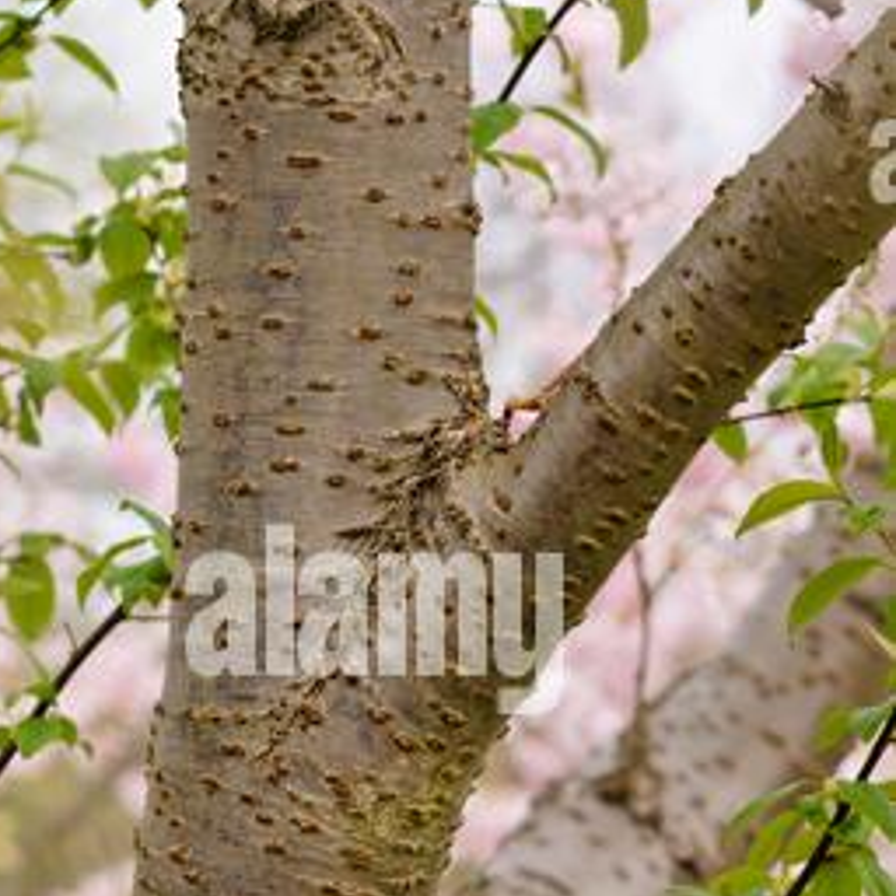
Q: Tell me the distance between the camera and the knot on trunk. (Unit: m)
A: 1.63
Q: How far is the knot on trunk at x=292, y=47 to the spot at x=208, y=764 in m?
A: 0.38
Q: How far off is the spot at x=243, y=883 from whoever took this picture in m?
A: 1.63
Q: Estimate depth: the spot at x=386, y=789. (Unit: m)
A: 1.62
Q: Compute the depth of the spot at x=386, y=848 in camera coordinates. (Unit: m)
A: 1.63
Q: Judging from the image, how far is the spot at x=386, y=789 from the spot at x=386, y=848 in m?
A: 0.03
